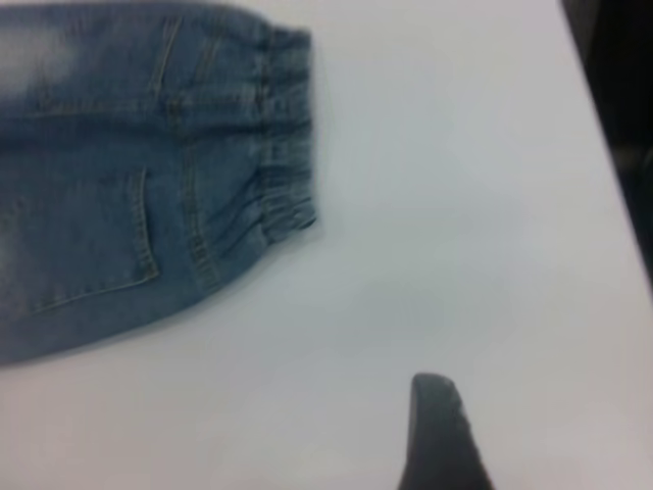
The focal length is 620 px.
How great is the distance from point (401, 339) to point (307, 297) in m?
0.07

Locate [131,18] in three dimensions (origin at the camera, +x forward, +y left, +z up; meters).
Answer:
(0.567, 0.172, 0.209)

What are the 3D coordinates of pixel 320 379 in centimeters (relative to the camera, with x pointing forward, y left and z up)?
(41.0, 0.0, -8.5)

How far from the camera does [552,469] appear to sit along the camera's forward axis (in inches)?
14.57

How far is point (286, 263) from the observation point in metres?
0.45

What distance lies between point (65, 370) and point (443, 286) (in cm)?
26.9

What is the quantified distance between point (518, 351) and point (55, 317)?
0.33 metres

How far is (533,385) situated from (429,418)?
1.027 ft

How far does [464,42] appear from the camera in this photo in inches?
21.09

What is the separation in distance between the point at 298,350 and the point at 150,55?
0.971 feet

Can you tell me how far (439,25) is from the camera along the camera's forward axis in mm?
548

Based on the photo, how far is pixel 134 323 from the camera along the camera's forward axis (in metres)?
0.44

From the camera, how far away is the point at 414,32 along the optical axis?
1.796 ft

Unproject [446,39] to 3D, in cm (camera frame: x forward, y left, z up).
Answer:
(53.9, -10.8, 18.2)

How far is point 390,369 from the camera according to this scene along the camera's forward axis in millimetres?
408

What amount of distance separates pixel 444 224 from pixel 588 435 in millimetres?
167

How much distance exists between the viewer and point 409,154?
1.597ft

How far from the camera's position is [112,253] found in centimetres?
47.3
